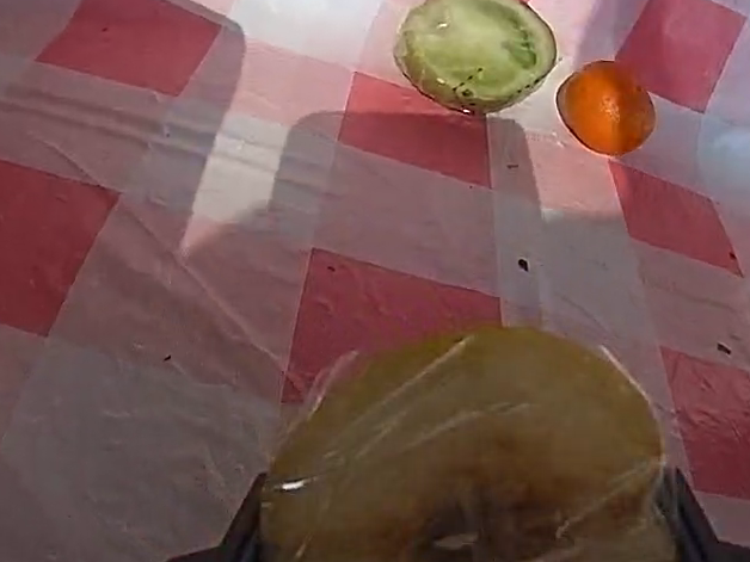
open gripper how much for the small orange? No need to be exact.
Approximately 0.04 m

